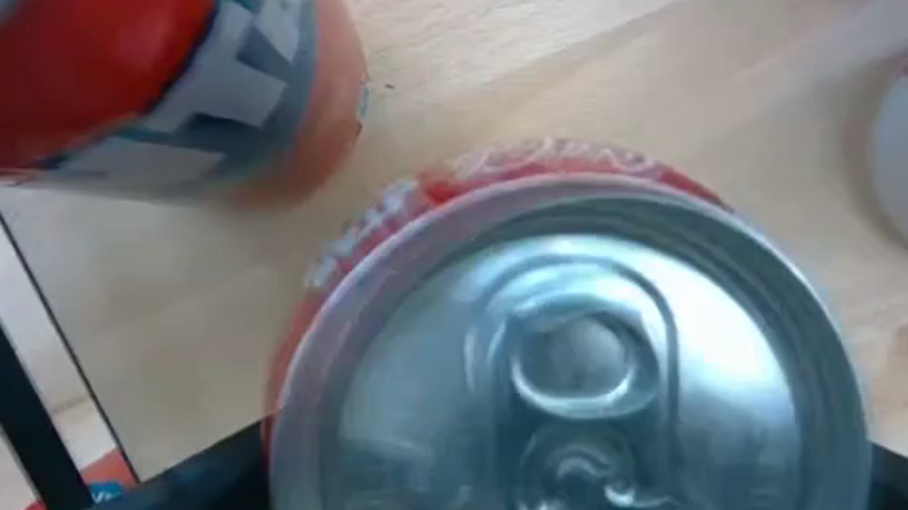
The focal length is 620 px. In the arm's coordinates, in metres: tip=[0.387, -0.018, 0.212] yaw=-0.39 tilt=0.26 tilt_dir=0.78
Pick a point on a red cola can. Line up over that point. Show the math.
Red cola can: pixel (570, 425)
Where the gripper would land: (536, 423)
Gap right in the image ≈ -0.004 m
Gap up in the image ≈ 0.011 m
Image right, in the arm's axes = (cos(yaw), sin(yaw)) = (cos(-0.39), sin(-0.39)) = (0.925, -0.380)
Image up, in the arm's axes = (-sin(yaw), cos(yaw)) = (0.380, 0.925)
Move = gap right * image right + gap up * image up = -0.004 * (0.925, -0.380) + 0.011 * (0.380, 0.925) = (0.000, 0.012) m
Target = tip + move = (0.387, -0.018) + (0.000, 0.012) = (0.387, -0.006) m
Length of the move = sqrt(0.000^2 + 0.012^2) = 0.012 m
Already lined up (within 0.02 m)? 0.012 < 0.02, so yes
